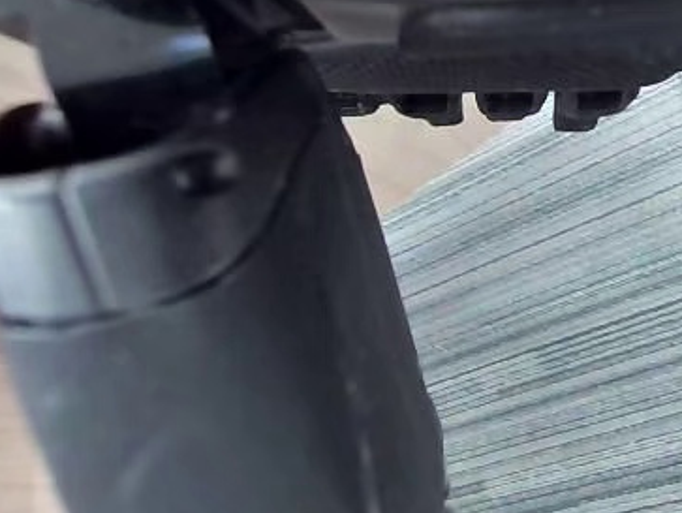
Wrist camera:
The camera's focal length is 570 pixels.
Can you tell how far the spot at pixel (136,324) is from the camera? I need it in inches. 2.0 inches
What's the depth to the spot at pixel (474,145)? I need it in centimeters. 69.5 centimeters
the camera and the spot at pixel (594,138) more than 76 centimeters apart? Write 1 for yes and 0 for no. 0
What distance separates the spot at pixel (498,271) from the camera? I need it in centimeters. 65.0 centimeters
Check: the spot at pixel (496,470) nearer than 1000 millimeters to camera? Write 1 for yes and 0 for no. 1
